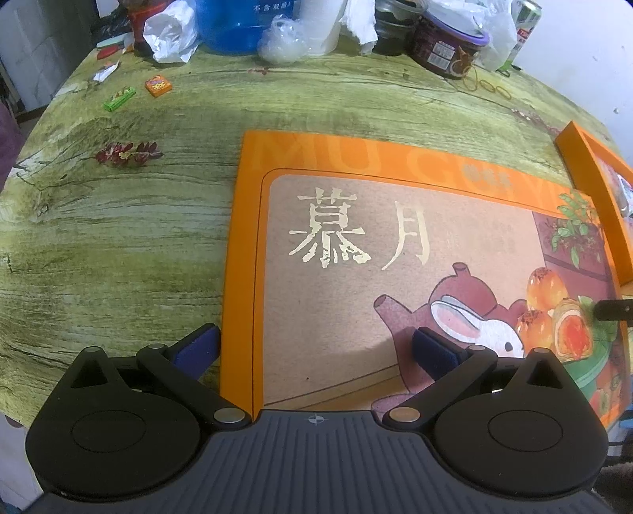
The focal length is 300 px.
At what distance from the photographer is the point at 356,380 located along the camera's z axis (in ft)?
0.432

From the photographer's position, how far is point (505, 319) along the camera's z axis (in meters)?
0.158

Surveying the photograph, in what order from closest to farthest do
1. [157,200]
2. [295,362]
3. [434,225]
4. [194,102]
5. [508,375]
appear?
1. [508,375]
2. [295,362]
3. [434,225]
4. [157,200]
5. [194,102]

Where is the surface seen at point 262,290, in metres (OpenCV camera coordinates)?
(-0.027, 0.016, 0.142)

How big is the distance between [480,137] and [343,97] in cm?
16.2

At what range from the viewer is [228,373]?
0.125m

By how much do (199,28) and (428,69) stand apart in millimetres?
297

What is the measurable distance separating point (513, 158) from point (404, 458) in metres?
0.355

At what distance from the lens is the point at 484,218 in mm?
182

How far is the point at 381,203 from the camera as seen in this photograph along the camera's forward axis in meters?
0.171

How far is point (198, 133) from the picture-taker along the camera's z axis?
227 millimetres

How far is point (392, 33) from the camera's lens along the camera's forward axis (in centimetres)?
28.0

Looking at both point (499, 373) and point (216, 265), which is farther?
point (216, 265)

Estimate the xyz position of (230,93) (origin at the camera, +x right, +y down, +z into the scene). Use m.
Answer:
(-0.085, -0.163, 0.251)

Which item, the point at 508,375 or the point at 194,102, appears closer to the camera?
the point at 508,375

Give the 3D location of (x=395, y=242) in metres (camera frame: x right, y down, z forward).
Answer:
(0.044, -0.009, 0.163)

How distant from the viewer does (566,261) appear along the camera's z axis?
18.5 centimetres

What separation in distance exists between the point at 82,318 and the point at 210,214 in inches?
4.88

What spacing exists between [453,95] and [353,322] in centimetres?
32.8

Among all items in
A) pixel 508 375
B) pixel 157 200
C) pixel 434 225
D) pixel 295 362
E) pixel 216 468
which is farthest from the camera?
pixel 157 200

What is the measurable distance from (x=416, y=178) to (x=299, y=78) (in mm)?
184

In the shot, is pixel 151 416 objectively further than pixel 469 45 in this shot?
No

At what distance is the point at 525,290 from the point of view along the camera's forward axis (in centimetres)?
16.8
